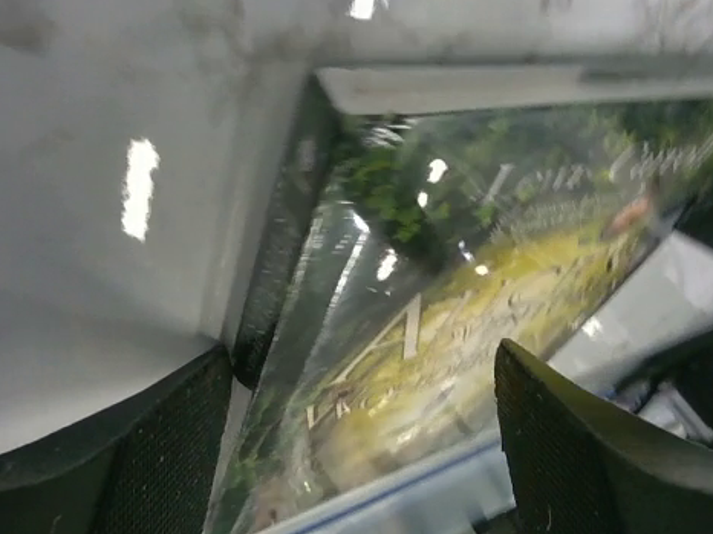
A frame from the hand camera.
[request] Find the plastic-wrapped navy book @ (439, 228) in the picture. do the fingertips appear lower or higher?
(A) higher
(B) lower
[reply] B
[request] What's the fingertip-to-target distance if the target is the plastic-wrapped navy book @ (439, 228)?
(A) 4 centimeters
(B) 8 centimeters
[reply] A
